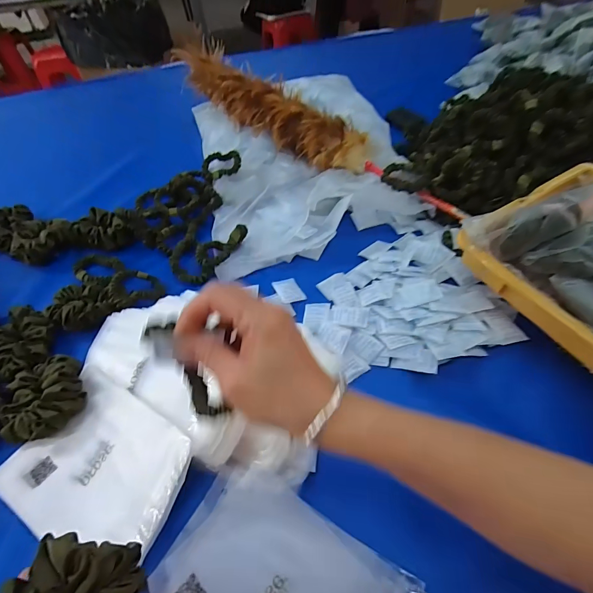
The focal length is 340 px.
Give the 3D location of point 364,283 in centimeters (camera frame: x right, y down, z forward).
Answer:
(9.3, -1.7, 46.8)

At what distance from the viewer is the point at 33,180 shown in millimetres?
1334

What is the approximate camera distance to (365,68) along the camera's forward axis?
38.40 inches

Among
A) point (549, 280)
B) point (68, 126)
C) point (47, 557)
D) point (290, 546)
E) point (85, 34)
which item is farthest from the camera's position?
point (85, 34)

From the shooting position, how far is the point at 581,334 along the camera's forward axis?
341 millimetres

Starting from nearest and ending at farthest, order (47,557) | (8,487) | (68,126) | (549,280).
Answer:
(47,557)
(8,487)
(549,280)
(68,126)

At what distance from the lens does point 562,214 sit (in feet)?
1.21

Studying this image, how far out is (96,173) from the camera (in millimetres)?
1399

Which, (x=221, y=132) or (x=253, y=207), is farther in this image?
(x=221, y=132)

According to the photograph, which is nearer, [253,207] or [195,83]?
[253,207]

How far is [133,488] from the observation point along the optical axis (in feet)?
1.05

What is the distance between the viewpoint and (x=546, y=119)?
1.621 feet

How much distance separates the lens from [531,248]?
1.350 feet

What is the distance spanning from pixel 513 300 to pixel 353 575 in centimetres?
33.0

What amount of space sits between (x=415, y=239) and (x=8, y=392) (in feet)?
1.80

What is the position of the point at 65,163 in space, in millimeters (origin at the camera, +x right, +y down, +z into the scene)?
(-908, -521, 1351)

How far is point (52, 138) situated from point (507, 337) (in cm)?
162.0

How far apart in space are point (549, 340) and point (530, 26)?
1.11m

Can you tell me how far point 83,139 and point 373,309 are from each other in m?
1.44

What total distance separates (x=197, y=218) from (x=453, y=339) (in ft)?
1.42

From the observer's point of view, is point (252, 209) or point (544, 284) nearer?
point (544, 284)

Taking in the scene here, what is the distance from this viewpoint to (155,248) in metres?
0.56

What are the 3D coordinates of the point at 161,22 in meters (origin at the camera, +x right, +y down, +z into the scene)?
(-0.806, -1.639, 2.056)
